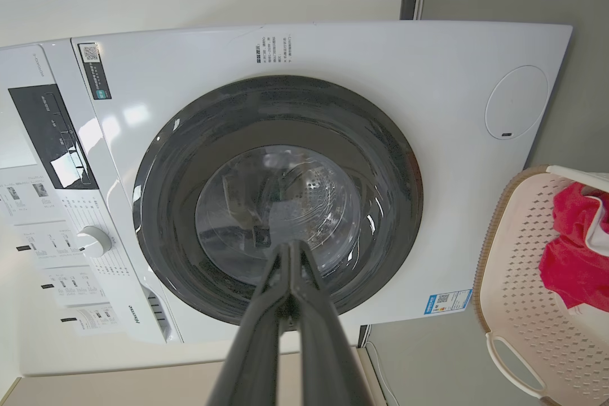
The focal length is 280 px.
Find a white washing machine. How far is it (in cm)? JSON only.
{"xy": [232, 140], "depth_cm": 39.6}
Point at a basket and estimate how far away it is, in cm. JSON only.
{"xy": [579, 347], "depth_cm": 38.6}
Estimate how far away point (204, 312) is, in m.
0.552
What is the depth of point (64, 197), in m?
0.452
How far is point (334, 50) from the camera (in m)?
0.361
